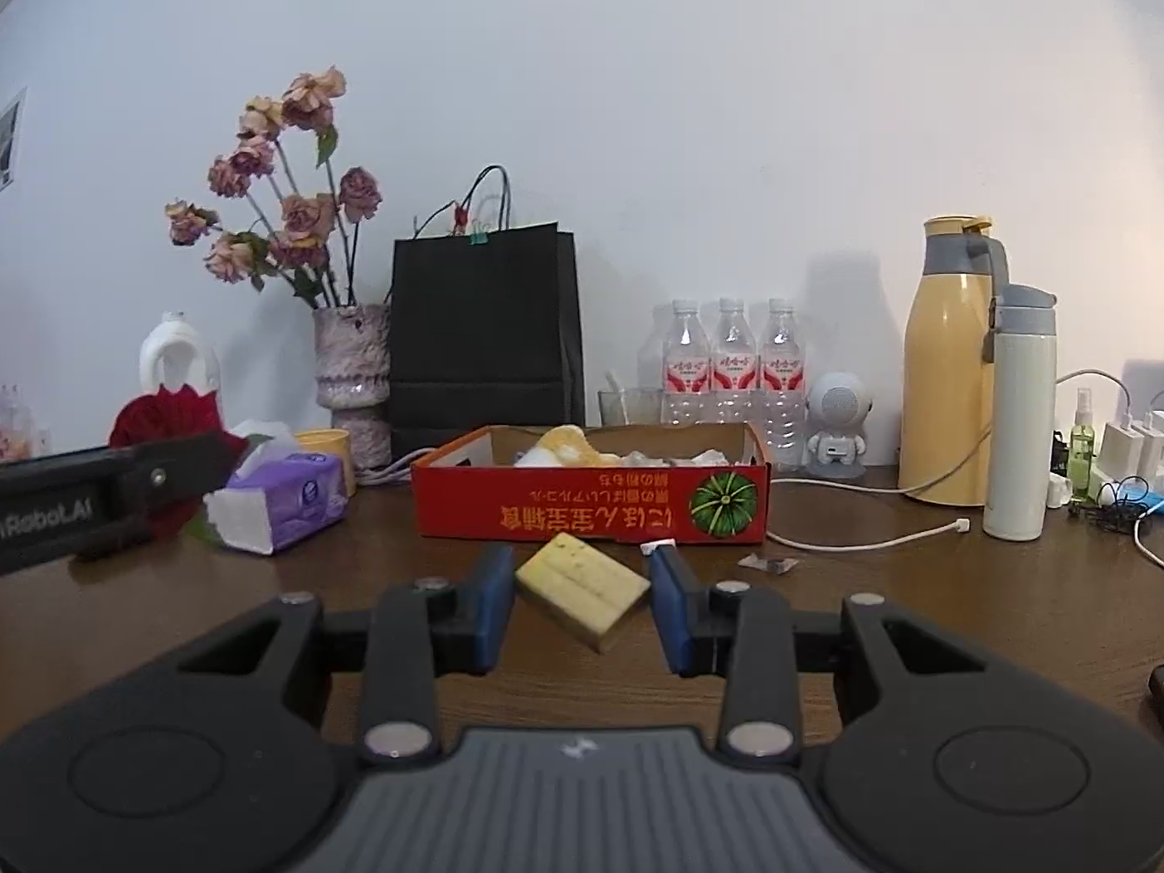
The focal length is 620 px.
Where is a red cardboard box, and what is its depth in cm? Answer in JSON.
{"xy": [470, 490], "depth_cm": 55.9}
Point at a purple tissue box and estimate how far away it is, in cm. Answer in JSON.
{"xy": [290, 497], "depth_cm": 53.9}
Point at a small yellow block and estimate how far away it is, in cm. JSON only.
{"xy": [590, 591], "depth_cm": 12.6}
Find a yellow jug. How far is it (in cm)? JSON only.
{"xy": [950, 358], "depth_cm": 56.7}
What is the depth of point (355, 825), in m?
0.042
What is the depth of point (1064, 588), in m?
0.357
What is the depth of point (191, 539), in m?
0.552
